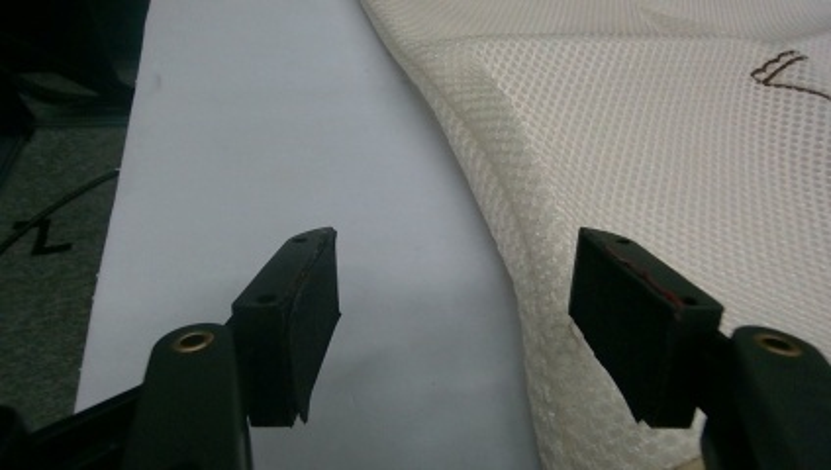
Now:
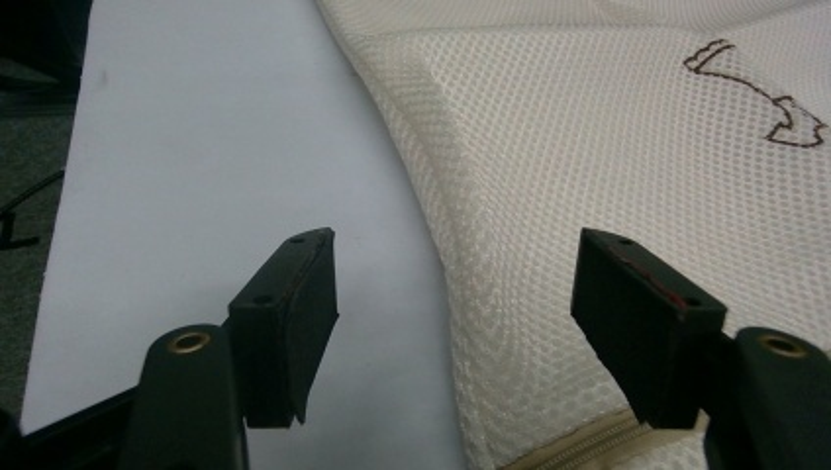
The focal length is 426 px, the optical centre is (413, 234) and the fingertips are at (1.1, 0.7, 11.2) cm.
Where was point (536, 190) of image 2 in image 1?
[603, 203]
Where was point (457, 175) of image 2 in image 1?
[528, 183]
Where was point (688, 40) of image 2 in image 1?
[756, 51]
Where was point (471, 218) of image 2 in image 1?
[546, 229]
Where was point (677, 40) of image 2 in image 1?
[743, 51]
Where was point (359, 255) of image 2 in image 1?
[418, 266]
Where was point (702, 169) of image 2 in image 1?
[778, 185]
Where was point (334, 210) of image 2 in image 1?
[389, 219]
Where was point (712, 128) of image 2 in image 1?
[786, 142]
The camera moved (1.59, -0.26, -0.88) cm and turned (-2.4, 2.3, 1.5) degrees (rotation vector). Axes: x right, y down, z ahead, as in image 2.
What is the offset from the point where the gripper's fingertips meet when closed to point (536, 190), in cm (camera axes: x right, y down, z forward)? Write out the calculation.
Same point in image 1: (603, 203)
Lens distortion: small
Corrected for the turn = (603, 203) rotated by (2.4, -2.3, -1.5) degrees = (582, 181)
Shift in x = 582 − 536 = 46 px
Pixels from centre = 582 − 413 = 169 px
Depth = (focal length × move right − pixels from centre × move ahead) ÷ shift = (426 × 1.59 − 169 × (-0.88)) ÷ 46 = (677.34 − (-148.72)) ÷ 46 = 826.06 ÷ 46 = 18.0 cm
Right of the camera = (x − centre x) × depth ÷ focal length = (536 − 413) × 18.0 ÷ 426 = 5.2 cm
Down from the camera = (y − centre y) × depth ÷ focal length = (190 − 234) × 18.0 ÷ 426 = -1.9 cm
From the fingertips = (right, down, depth) − fingertips = (5.2, -1.9, 18.0) − (1.1, 0.7, 11.2) = (4.1, -2.6, 6.8) cm
Would the fingertips close on that exact spot? no
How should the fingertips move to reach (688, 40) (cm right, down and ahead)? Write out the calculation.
Same point in image 1: (756, 51)
Lens distortion: small
Corrected for the turn = (756, 51) rotated by (2.4, -2.3, -1.5) degrees = (730, 27)
Shift in x = 730 − 688 = 42 px
Pixels from centre = 730 − 413 = 317 px
Depth = (focal length × move right − pixels from centre × move ahead) ÷ shift = (426 × 1.59 − 317 × (-0.88)) ÷ 42 = (677.34 − (-278.96)) ÷ 42 = 956.3 ÷ 42 = 22.8 cm
Right of the camera ≈ 14.9 cm
Down from the camera ≈ -10.5 cm
From the fingertips = (right, down, depth) − fingertips = (14.9, -10.5, 22.8) − (1.1, 0.7, 11.2) = (13.8, -11.2, 11.6) cm
Would the fingertips close on that exact spot? no
